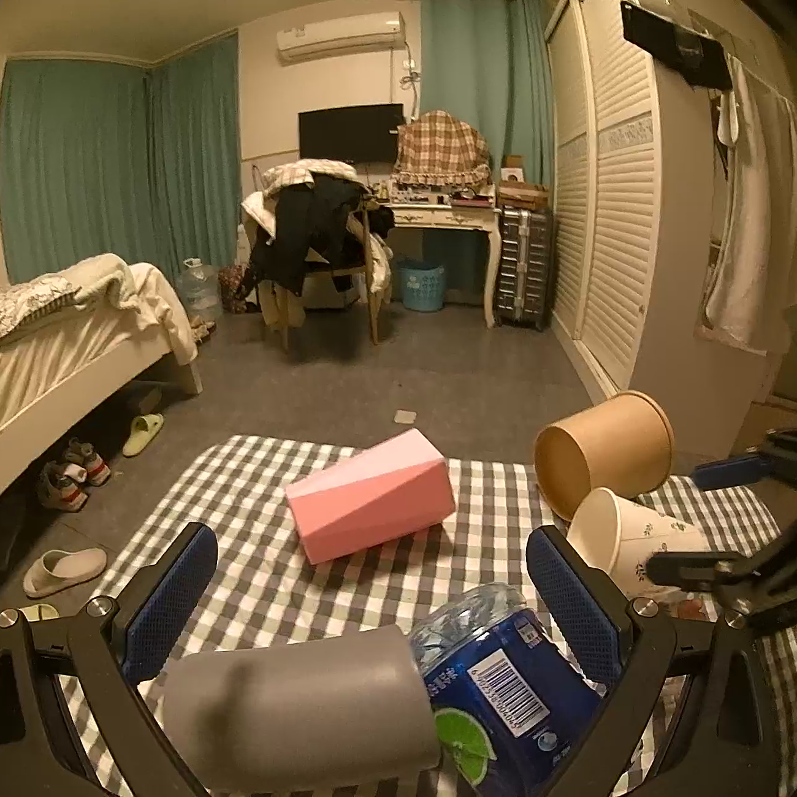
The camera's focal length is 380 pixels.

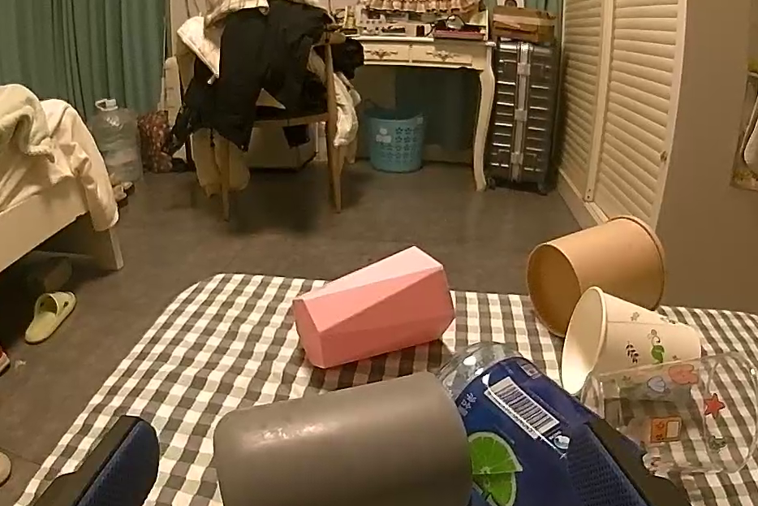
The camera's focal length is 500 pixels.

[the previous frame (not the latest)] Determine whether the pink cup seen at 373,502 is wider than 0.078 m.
no

